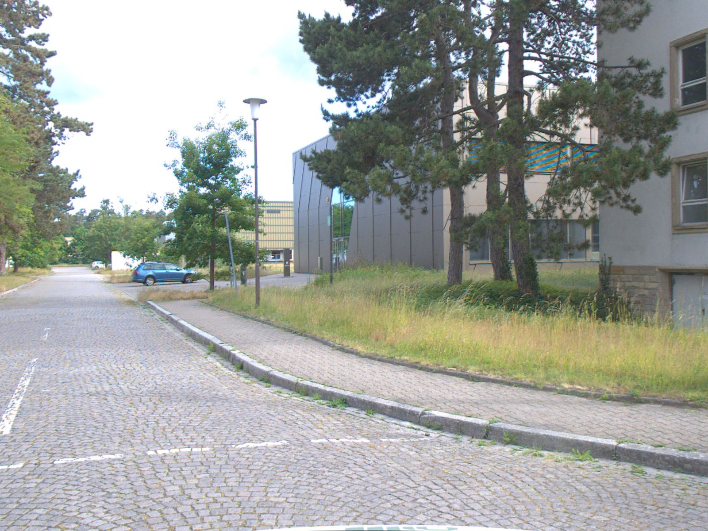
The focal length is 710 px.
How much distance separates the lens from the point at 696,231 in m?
21.4

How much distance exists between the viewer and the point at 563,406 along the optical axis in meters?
7.44

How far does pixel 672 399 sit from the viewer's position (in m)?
7.40

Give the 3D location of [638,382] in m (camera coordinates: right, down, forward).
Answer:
(3.13, 1.23, 7.81)

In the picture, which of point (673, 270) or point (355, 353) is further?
point (673, 270)

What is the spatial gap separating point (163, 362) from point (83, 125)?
3533cm

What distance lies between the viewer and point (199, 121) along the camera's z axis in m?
30.9

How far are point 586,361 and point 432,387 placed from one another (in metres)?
2.00

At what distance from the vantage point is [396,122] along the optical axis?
2041cm

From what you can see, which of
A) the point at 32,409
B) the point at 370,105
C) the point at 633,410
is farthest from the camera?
the point at 370,105

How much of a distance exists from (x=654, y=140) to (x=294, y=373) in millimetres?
13775

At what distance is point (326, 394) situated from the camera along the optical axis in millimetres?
8667

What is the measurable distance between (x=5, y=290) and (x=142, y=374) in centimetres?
3523

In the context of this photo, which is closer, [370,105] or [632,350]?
[632,350]

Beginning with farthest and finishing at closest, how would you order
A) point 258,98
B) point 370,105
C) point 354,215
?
point 354,215 → point 370,105 → point 258,98

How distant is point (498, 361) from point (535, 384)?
3.38 ft

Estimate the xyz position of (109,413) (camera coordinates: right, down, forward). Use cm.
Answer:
(-253, 147, 745)

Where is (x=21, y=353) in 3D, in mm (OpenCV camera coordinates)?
(-5730, 1443, 12392)

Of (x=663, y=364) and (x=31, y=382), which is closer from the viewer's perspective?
(x=663, y=364)

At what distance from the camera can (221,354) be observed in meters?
12.8

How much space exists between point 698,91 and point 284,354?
19.2 m

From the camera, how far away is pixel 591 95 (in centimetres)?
1734

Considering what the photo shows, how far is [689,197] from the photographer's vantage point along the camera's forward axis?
2233 centimetres
